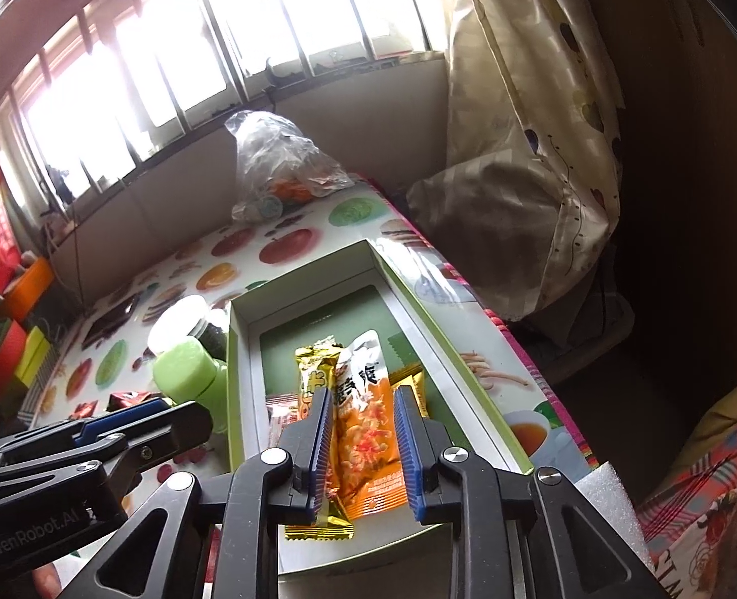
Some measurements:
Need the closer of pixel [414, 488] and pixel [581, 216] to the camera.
That would be pixel [414, 488].
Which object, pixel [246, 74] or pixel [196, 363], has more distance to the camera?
Pixel [246, 74], I'd say.
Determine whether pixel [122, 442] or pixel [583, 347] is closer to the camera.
Pixel [122, 442] sits closer.
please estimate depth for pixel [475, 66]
Somewhere near 19.1 inches.
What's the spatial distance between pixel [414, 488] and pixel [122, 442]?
Around 3.8 inches.
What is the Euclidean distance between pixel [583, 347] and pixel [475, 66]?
Roughly 24.3 inches in a straight line.
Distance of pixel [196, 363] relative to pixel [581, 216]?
22.2 inches
